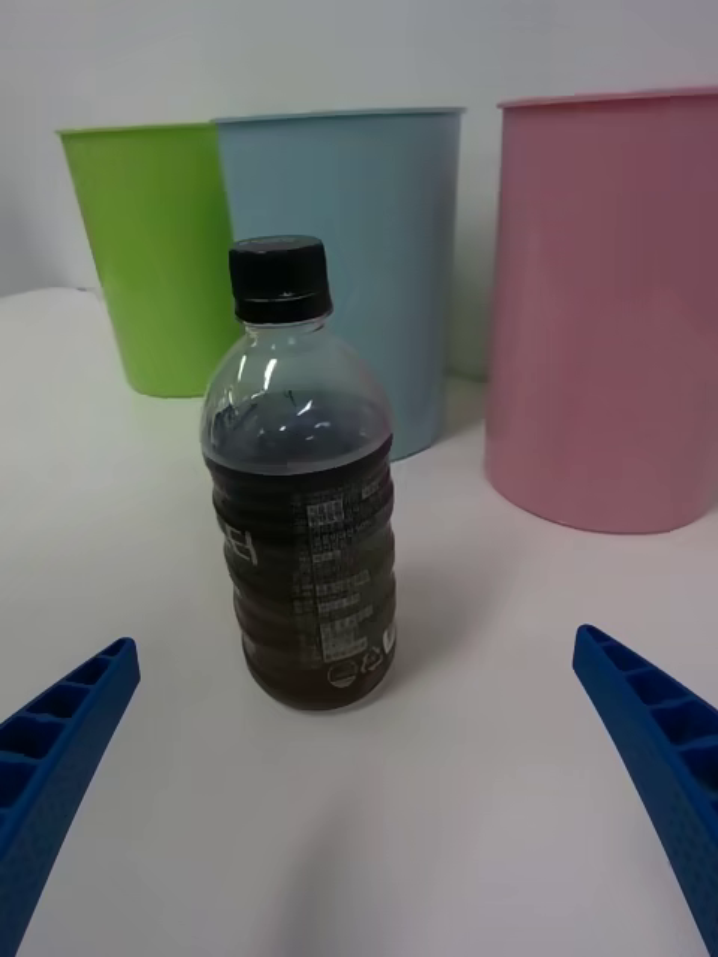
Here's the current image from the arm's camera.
Is the bottle's width bigger than 1 inch? True or false? true
